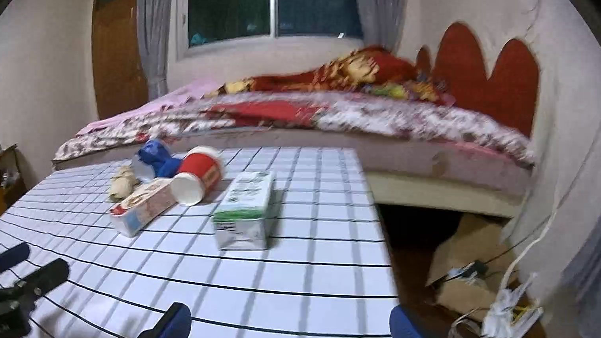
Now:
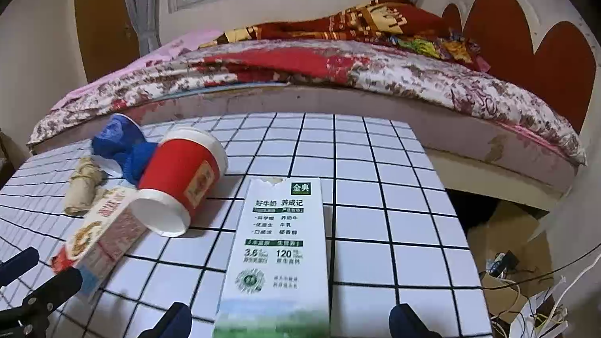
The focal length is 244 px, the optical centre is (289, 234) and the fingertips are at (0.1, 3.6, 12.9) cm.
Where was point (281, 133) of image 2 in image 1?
[262, 158]
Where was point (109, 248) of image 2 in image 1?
[151, 208]
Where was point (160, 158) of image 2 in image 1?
[188, 160]
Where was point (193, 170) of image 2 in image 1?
[207, 168]
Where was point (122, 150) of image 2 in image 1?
[158, 161]
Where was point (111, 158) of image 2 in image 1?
[150, 164]
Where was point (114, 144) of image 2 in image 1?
[153, 156]
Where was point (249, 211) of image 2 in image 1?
[235, 183]
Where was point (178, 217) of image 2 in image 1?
[198, 189]
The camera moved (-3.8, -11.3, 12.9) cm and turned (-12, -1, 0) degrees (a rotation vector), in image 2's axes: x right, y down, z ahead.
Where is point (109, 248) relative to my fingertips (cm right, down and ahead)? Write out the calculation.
In image 1: (151, 208)
Lens distortion: too large to triangulate
Estimated depth ≈ 16.1 cm
Right of the camera ≈ -14.8 cm
Down from the camera ≈ 1.2 cm
From the fingertips = (right, down, depth) - fingertips = (-14.8, 1.2, 16.1) - (0.1, 3.6, 12.9) = (-14.9, -2.4, 3.2) cm
If I closed now, would that point be between the fingertips? no
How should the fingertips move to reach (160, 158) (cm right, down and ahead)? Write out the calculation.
In image 1: (188, 160)
Lens distortion: noticeable, but triangulation still works here
With the camera's turn undone = (188, 160) rotated by (12, 1, 0) degrees = (184, 100)
Shift in y = 100 - 158 = -58 px
Pixels from centre = 100 - 234 = -134 px
Depth = (focal length * move down - pixels from centre * move ahead) / shift = (244 * (-11.3) - (-134) * 12.9) / (-58) = (-2757.2 - (-1728.6)) / (-58) = -1028.6 / (-58) = 17.7 cm
Right of the camera ≈ -10.8 cm
Down from the camera ≈ -6.4 cm
From the fingertips = (right, down, depth) - fingertips = (-10.8, -6.4, 17.7) - (0.1, 3.6, 12.9) = (-10.9, -10.0, 4.8) cm
If I closed now, would that point be between the fingertips? no
